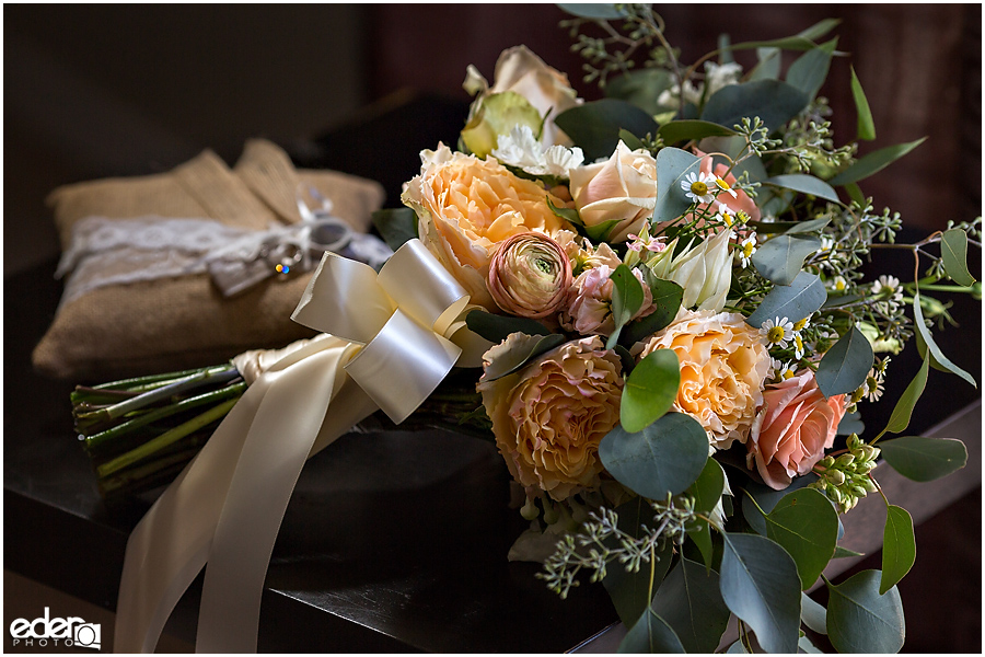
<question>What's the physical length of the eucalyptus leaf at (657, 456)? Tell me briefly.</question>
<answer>The span of the eucalyptus leaf at (657, 456) along its longest direction is 44 mm.</answer>
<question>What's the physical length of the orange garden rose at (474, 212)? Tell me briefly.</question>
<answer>The span of the orange garden rose at (474, 212) along its longest direction is 82 mm.</answer>
